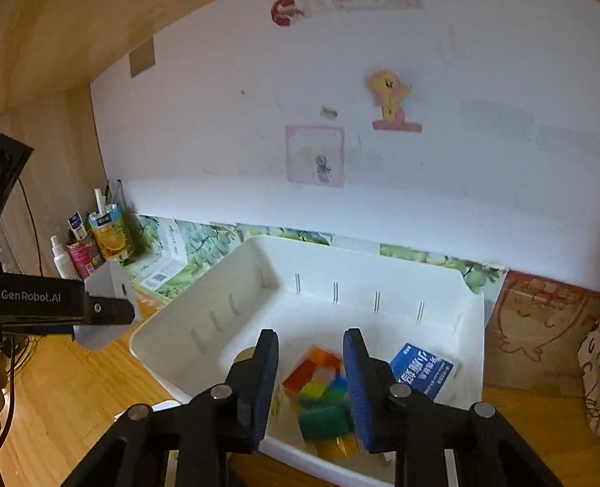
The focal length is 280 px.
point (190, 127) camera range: 14.9 inches
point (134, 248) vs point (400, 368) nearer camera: point (400, 368)
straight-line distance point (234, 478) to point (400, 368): 7.0 inches
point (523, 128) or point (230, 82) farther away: point (230, 82)
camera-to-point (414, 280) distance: 12.5 inches
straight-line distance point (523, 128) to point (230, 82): 13.3 inches
